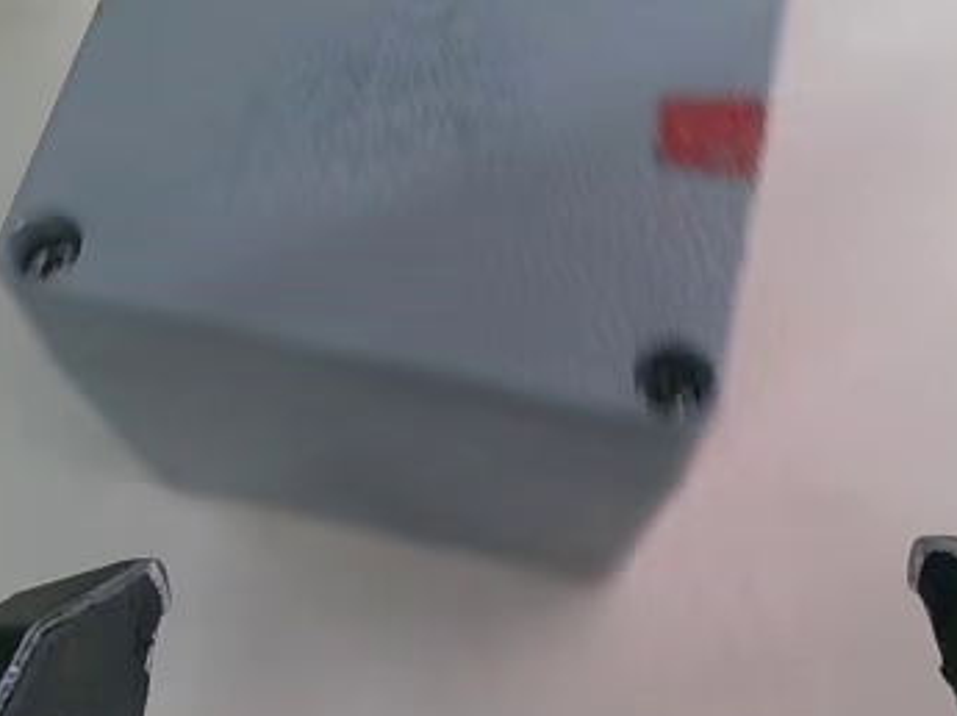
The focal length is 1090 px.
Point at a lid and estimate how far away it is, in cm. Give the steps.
Location: (400, 112)
Edge pixels: (88, 37), (758, 151)
Apparent span = sqrt((758 - 88)^2 + (151 - 37)^2) = 680 px
True span: about 7.0 cm
Depth = focal length * true span / apparent span = 1090 * 7.0 / 680 = 11.2 cm
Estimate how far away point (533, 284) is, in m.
0.104
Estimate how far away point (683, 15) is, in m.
0.115
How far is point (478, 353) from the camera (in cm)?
10.2
